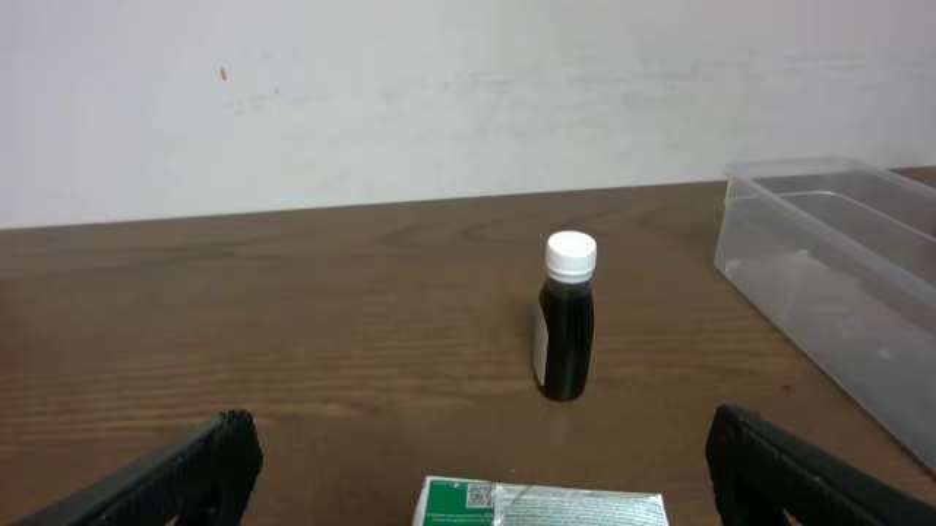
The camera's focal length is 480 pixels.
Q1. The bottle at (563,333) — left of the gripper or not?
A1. Nope.

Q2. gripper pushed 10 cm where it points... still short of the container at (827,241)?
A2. Yep.

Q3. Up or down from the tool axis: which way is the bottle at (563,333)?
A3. For pointing at the bottle at (563,333), the required vertical shift in the tool frame is down.

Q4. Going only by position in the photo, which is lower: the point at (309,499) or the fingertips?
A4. In the photo, the point at (309,499) appears lower than the fingertips.

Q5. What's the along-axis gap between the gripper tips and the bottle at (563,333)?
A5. In the gripper's forward direction, the gap from the tips to the bottle at (563,333) measures 17.5 cm.

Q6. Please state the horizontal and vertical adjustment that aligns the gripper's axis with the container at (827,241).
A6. The sideways and vertical offset from the gripper's axis to the container at (827,241) is 23.7 cm to the right and 5.2 cm down.

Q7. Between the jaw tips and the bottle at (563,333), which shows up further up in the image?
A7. The bottle at (563,333) is further up in the image.

